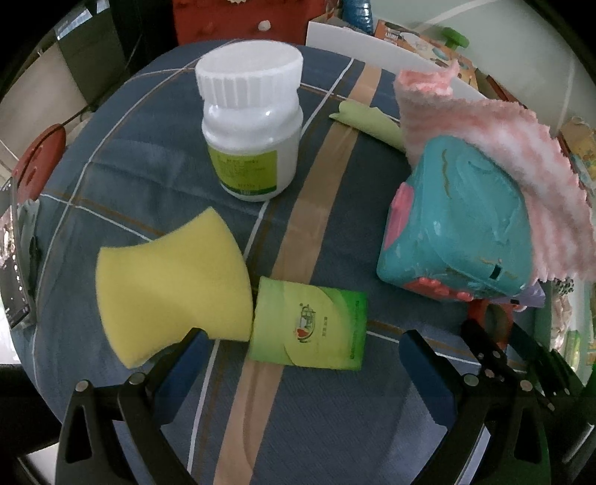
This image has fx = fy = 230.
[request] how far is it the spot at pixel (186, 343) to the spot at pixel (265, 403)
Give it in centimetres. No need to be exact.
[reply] Estimated: 7 centimetres.
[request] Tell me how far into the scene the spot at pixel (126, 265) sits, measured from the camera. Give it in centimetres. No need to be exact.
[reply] The spot at pixel (126, 265) sits about 11 centimetres away.
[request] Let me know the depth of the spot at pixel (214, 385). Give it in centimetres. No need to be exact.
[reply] 13 centimetres or so.
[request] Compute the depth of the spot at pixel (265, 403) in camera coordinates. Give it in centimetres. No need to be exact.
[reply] The camera is 13 centimetres from the spot at pixel (265, 403).
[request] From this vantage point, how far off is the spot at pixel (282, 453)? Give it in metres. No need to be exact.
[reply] Depth: 0.12 metres.
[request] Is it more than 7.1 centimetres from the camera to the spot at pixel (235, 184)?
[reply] Yes.
